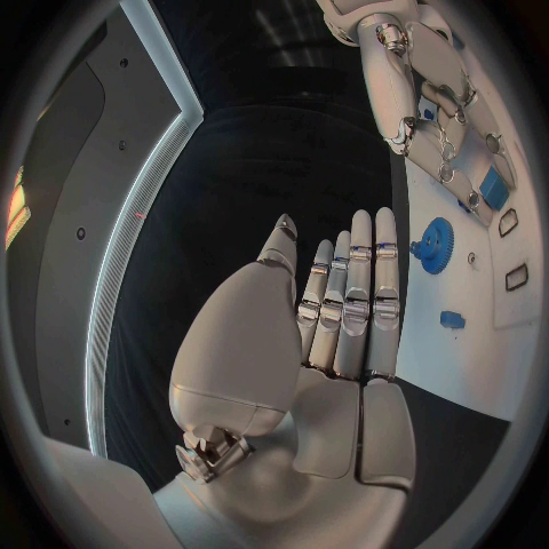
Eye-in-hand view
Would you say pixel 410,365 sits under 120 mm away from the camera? no
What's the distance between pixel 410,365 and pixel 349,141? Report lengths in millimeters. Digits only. 835
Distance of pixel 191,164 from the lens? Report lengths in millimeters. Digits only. 877
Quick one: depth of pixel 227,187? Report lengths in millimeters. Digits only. 752
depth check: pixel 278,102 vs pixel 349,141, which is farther pixel 278,102
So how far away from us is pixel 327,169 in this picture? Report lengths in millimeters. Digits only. 644
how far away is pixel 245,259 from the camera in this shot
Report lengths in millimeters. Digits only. 654
